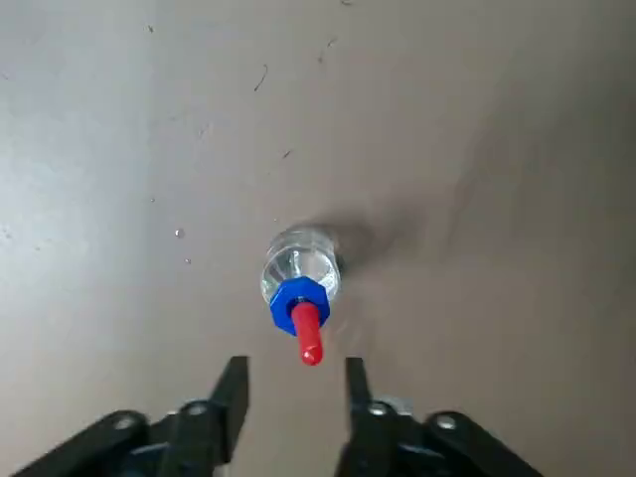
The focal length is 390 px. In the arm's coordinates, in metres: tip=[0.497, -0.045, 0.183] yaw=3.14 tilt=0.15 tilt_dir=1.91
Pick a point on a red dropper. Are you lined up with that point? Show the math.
Red dropper: at (305, 313)
Where the gripper would land: (298, 305)
Gap right in the picture: about 0.004 m
Gap up in the picture: about -0.004 m
Picture right, in the arm's axes = (cos(yaw), sin(yaw)) = (cos(3.14), sin(3.14)) = (-1.000, 0.002)
Picture up, in the arm's axes = (-sin(yaw), cos(yaw)) = (-0.002, -1.000)
Move = gap right * picture right + gap up * picture up = 0.004 * (-1.000, 0.002) + (-0.004) * (-0.002, -1.000) = (-0.004, 0.004) m
Goal = tip + move = (0.497, -0.045) + (-0.004, 0.004) = (0.493, -0.041) m
Length of the move = sqrt((-0.004)^2 + 0.004^2) = 0.006 m
Lined up (within 0.02 m)? 0.006 < 0.02, so yes
